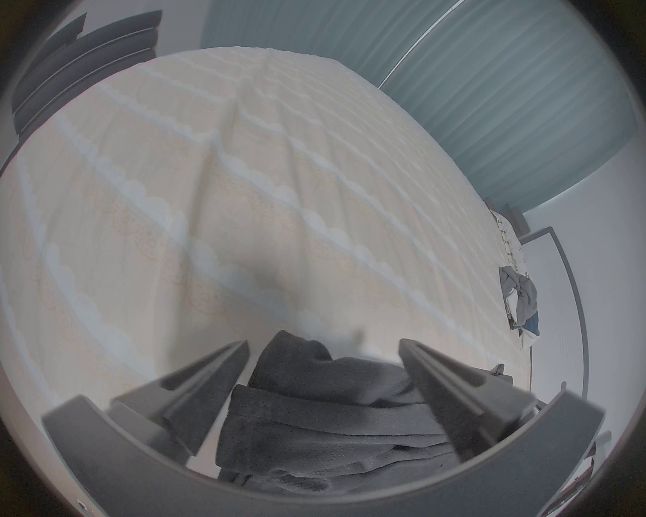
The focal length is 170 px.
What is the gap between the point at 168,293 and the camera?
0.08 m

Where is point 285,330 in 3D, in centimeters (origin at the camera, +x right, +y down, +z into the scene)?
(-2.3, 4.4, 10.3)

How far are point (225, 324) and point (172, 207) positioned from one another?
3.33 inches

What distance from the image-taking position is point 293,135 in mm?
175

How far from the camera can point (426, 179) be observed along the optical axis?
34.1 centimetres

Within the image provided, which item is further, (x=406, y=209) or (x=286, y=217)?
(x=406, y=209)

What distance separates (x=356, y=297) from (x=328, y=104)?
341 millimetres

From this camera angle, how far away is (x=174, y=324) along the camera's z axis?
7.3 cm

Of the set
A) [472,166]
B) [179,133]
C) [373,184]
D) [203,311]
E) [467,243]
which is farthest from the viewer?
[472,166]

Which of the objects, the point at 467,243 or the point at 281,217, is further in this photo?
the point at 467,243

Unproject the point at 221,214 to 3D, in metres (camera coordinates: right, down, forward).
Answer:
(-0.069, -0.030, 0.108)

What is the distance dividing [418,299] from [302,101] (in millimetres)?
330

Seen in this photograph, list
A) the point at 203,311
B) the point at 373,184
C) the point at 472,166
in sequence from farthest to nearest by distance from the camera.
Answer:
the point at 472,166 > the point at 373,184 > the point at 203,311

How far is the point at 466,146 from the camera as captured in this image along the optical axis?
0.96 metres

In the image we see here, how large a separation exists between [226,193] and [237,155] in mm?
45

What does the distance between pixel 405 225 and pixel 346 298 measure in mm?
142

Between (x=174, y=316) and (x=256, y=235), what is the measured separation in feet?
0.23

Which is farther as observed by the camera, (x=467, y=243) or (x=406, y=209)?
(x=467, y=243)

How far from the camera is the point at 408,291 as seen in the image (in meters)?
0.17

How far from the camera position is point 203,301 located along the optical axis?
0.282 ft

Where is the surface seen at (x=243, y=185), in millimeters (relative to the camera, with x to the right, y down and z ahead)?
(-62, -57, 123)

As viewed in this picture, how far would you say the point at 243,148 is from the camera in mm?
135

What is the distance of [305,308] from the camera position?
114 mm
